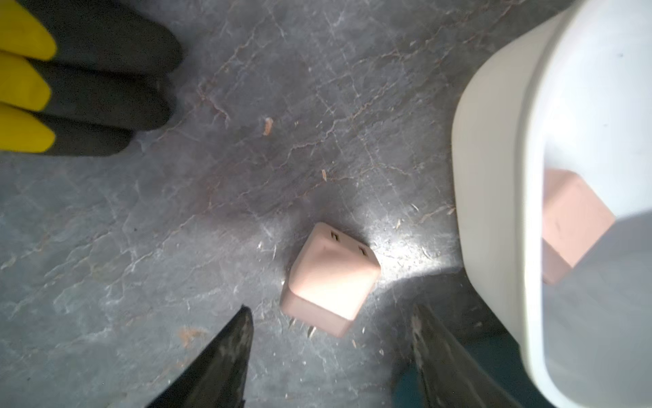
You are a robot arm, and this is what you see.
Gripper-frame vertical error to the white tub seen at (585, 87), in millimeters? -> up by 83 millimeters
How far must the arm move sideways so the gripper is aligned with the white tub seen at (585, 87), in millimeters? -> right by 139 millimeters
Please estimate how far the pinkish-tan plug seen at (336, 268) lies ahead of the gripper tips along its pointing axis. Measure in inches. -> 0.8 inches
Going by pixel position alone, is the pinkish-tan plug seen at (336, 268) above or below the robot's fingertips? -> above
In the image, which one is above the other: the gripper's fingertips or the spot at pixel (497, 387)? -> the gripper's fingertips
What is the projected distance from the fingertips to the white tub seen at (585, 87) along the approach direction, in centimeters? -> 7.3 centimeters
